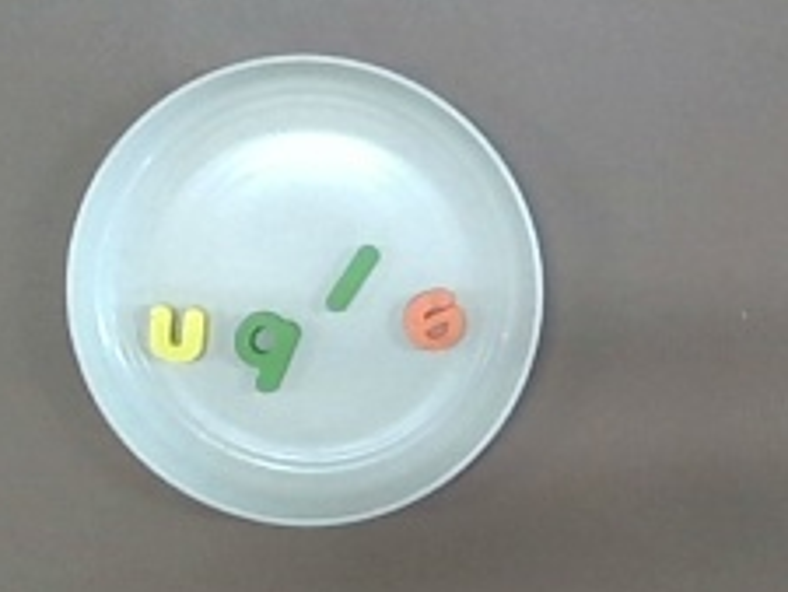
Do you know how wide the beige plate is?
about 200 mm
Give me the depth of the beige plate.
about 578 mm
